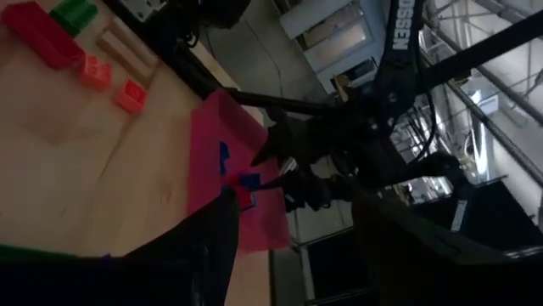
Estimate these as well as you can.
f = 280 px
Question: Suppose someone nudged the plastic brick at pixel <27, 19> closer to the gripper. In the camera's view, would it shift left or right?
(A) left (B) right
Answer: B

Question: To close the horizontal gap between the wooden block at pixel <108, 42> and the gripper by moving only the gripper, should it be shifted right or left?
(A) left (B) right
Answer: A

